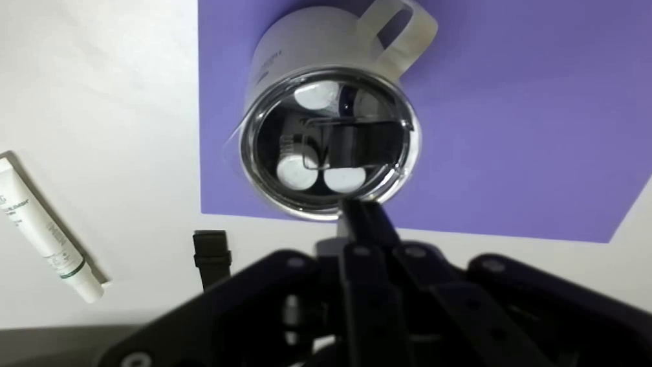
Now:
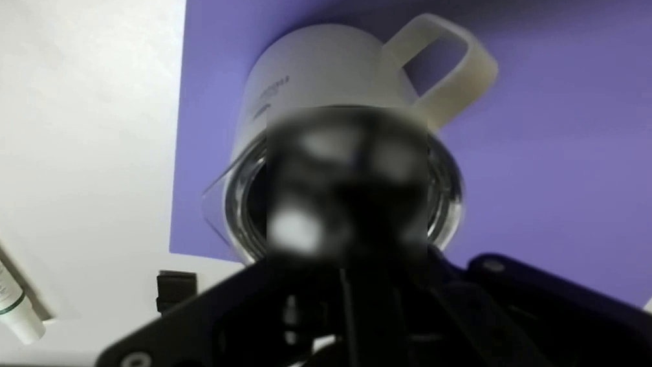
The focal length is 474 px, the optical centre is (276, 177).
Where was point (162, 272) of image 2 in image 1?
[196, 232]
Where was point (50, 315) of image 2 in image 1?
[107, 279]
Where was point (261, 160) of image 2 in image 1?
[265, 111]
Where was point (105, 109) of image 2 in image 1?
[139, 95]
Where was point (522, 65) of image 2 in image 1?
[479, 24]
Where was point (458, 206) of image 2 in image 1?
[416, 135]
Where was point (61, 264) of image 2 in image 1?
[113, 231]
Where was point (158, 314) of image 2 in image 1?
[197, 269]
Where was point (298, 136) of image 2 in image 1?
[292, 92]
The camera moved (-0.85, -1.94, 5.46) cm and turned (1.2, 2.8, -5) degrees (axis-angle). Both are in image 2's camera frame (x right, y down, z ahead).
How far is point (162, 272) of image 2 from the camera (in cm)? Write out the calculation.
Match in image 1: (196, 232)
Lens distortion: small
Corrected for the turn = (196, 232) rotated by (-1.2, -2.8, 5) degrees = (167, 234)
Disparity in y = 234 - 272 = -38 px
Pixels from centre = 234 - 177 = 57 px
Depth = (focal length * move down - pixels from centre * move ahead) / disparity = (474 * (-1.94) - 57 * 5.46) / (-38) = (-919.56 - 311.22) / (-38) = -1230.78 / (-38) = 32.4 cm
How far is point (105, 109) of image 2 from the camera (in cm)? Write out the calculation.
Match in image 1: (139, 95)
Lens distortion: small
Corrected for the turn = (139, 95) rotated by (-1.2, -2.8, 5) degrees = (121, 91)
Disparity in y = 91 - 109 = -18 px
Pixels from centre = 91 - 177 = -86 px
Depth = (focal length * move down - pixels from centre * move ahead) / disparity = (474 * (-1.94) - (-86) * 5.46) / (-18) = (-919.56 - (-469.56)) / (-18) = -450 / (-18) = 25.0 cm
